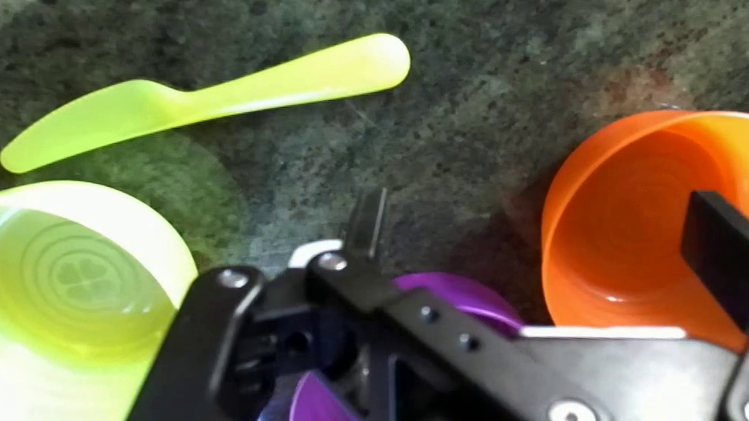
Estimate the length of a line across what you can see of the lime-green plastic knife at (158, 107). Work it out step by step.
True size ≈ 16.7 cm
Endpoints: (11, 141), (407, 50)
Size in the image = √((407 - 11)² + (141 - 50)²) = 406 px
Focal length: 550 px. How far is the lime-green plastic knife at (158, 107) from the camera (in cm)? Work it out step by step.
Distance = focal length × true size / size in the image = 550 × 16.7 / 406 = 22.6 cm
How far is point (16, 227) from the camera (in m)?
0.238
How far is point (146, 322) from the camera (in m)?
0.257
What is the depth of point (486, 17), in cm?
22.7
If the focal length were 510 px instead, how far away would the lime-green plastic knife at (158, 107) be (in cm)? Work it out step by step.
Distance = focal length × true size / size in the image = 510 × 16.7 / 406 = 21.0 cm
